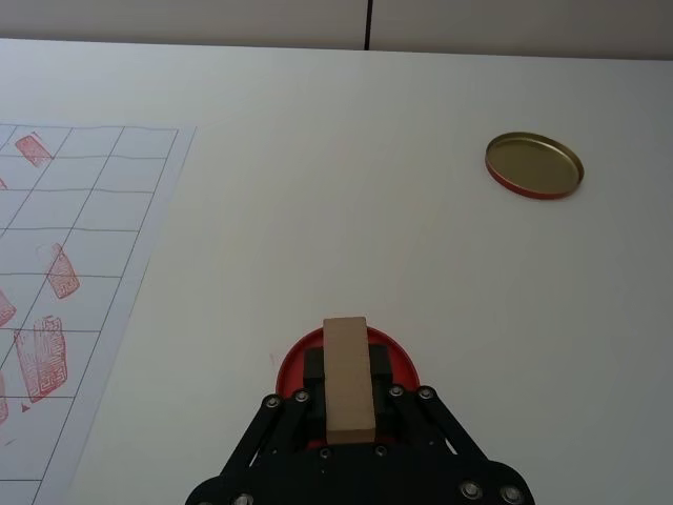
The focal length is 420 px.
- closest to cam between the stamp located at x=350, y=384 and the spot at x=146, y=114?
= stamp located at x=350, y=384
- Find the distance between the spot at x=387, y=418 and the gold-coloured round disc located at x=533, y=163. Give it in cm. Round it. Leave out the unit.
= 23
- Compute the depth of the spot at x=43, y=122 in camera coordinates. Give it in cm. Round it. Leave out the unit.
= 30
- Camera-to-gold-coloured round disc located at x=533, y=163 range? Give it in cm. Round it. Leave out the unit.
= 29
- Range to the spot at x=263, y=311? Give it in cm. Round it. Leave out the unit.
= 22
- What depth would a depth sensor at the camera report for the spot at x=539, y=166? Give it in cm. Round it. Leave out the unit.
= 29
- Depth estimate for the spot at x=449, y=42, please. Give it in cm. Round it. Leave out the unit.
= 39
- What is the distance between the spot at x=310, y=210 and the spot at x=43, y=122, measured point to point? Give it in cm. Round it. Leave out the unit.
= 22
